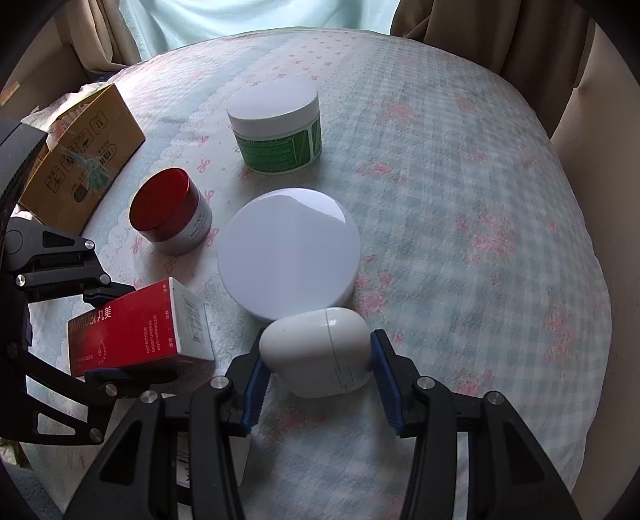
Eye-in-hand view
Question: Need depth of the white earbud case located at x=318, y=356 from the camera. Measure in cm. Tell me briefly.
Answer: Estimated at 8.9 cm.

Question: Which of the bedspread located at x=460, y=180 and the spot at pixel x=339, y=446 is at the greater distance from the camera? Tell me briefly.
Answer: the bedspread located at x=460, y=180

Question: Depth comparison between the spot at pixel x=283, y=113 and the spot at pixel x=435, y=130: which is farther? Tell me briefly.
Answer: The spot at pixel x=435, y=130 is farther.

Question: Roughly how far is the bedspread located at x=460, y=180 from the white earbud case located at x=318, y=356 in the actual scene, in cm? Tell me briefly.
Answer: 17.5 cm or so.

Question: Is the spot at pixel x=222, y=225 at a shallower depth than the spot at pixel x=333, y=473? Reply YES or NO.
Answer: NO

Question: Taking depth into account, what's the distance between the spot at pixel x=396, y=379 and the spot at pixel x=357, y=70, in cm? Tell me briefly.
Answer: I'd say 35.8 cm.

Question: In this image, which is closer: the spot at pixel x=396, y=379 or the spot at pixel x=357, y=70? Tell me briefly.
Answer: The spot at pixel x=396, y=379 is closest.

